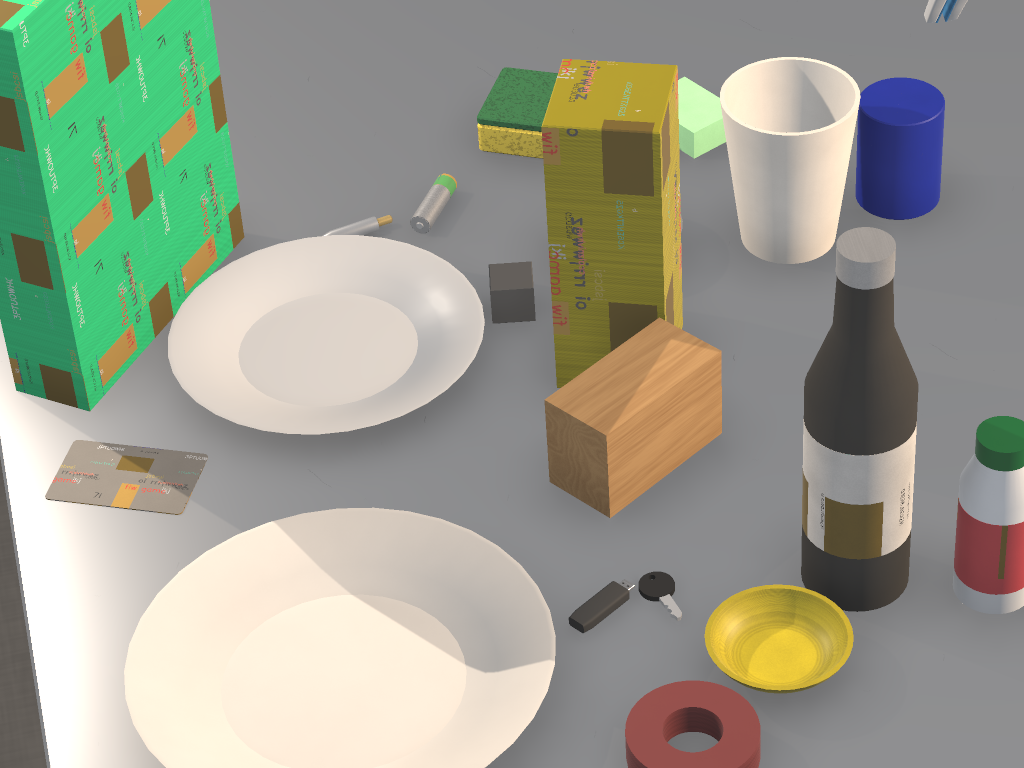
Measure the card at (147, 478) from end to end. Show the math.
Real size ≈ 8.5 cm
Edge pixels: (59, 469), (195, 484)
Size in the image = √((195 - 59)² + (484 - 469)²) = 137 px
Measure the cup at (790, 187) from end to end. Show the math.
Real size ≈ 13.1 cm
Edge pixels: (790, 57), (790, 263)
Size in the image = 263 - 57 = 206 px
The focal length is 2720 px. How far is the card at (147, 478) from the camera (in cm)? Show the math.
Depth = focal length × real size / size in the image = 2720 × 8.5 / 137 = 168.8 cm
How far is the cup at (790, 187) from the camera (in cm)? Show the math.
Depth = focal length × real size / size in the image = 2720 × 13.1 / 206 = 173.0 cm
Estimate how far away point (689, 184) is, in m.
1.822
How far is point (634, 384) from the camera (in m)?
1.567
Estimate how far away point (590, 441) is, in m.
1.549
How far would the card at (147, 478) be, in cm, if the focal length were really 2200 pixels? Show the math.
Depth = focal length × real size / size in the image = 2200 × 8.5 / 137 = 136.5 cm
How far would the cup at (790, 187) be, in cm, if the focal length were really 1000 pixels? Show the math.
Depth = focal length × real size / size in the image = 1000 × 13.1 / 206 = 63.6 cm
